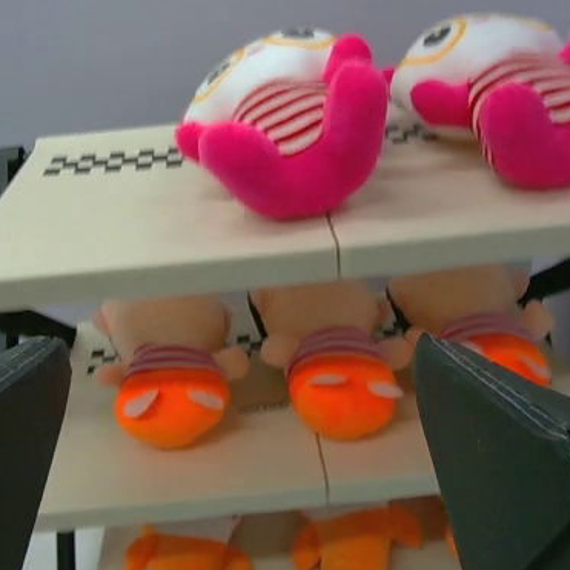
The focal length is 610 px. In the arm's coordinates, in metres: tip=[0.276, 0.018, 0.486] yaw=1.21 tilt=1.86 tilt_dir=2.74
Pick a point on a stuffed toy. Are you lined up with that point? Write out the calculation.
Stuffed toy: pixel (286, 117)
Where the gripper would land if lowered straight down: (263, 519)
Gap right in the picture ≈ 0.026 m
Gap up in the picture ≈ 0.233 m
Picture right, in the arm's axes = (cos(yaw), sin(yaw)) = (cos(1.21), sin(1.21)) = (0.353, 0.936)
Picture up, in the arm's axes = (-sin(yaw), cos(yaw)) = (-0.936, 0.353)
Move = gap right * picture right + gap up * picture up = 0.026 * (0.353, 0.936) + 0.233 * (-0.936, 0.353) = (-0.209, 0.107) m
New position = tip + move = (0.276, 0.018) + (-0.209, 0.107) = (0.067, 0.125) m
Length of the move = sqrt((-0.209)^2 + 0.107^2) = 0.235 m
Lined up (within 0.02 m)? 0.235 >= 0.02, so no
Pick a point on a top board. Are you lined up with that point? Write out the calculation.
Top board: pixel (106, 214)
Where the gripper would land if lowered straight down: (263, 519)
Gap right in the picture ≈ -0.098 m
Gap up in the picture ≈ 0.244 m
Picture right, in the arm's axes = (cos(yaw), sin(yaw)) = (cos(1.21), sin(1.21)) = (0.353, 0.936)
Picture up, in the arm's axes = (-sin(yaw), cos(yaw)) = (-0.936, 0.353)
Move = gap right * picture right + gap up * picture up = -0.098 * (0.353, 0.936) + 0.244 * (-0.936, 0.353) = (-0.263, -0.006) m
New position = tip + move = (0.276, 0.018) + (-0.263, -0.006) = (0.013, 0.012) m
Length of the move = sqrt((-0.263)^2 + (-0.006)^2) = 0.263 m
Lined up (within 0.02 m)? 0.263 >= 0.02, so no
